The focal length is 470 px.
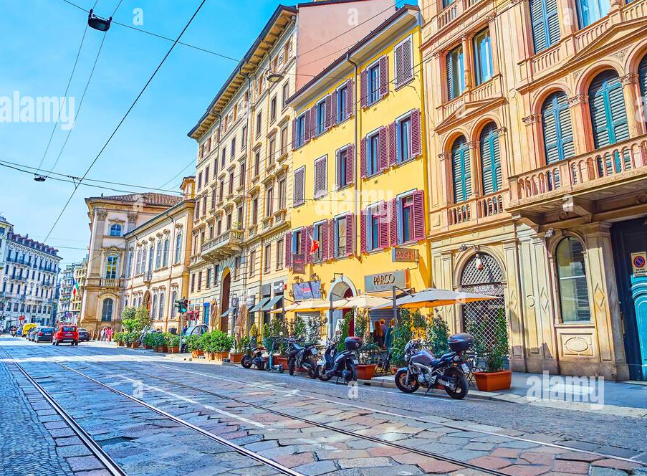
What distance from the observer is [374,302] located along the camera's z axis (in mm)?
14679

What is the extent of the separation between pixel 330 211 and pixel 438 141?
7.10 metres

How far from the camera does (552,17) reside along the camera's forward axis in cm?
1355

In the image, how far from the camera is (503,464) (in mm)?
4365

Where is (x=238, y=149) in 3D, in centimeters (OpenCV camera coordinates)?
(-612, -641, 3447)

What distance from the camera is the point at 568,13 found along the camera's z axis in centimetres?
1292

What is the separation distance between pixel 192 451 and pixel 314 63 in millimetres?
24160

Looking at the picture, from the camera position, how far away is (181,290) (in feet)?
133

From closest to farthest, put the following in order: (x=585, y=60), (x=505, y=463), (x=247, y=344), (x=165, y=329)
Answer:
1. (x=505, y=463)
2. (x=585, y=60)
3. (x=247, y=344)
4. (x=165, y=329)

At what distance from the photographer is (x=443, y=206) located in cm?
1593

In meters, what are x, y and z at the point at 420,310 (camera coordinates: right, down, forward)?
(3.67, 2.71, 17.46)

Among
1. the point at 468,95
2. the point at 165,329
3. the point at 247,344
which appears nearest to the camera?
the point at 468,95

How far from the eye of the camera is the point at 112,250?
54580 mm

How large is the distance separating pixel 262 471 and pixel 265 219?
2415 cm

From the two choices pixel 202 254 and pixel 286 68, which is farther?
pixel 202 254

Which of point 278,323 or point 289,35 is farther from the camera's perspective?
point 289,35

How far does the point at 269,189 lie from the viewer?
2874cm

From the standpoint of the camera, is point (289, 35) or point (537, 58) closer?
point (537, 58)

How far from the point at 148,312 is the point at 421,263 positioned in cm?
3374

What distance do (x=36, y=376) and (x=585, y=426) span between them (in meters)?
13.9

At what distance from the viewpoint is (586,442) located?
5230mm

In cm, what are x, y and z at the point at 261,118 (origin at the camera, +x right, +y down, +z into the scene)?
(-403, -788, 3135)

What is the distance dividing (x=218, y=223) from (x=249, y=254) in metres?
7.05
